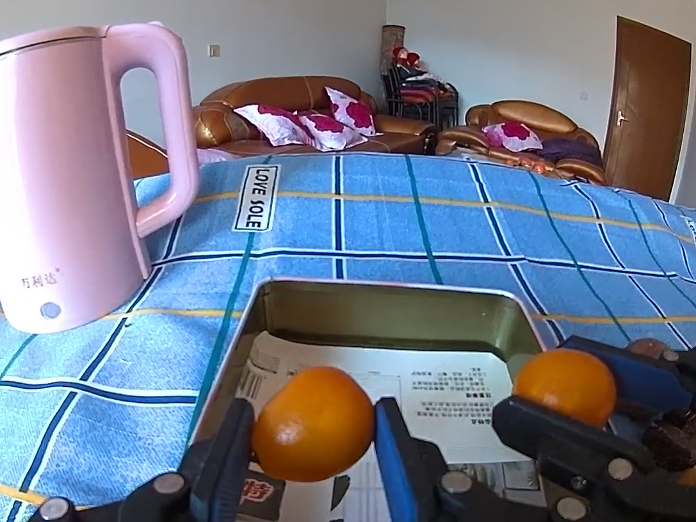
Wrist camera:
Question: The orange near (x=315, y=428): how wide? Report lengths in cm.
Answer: 3.7

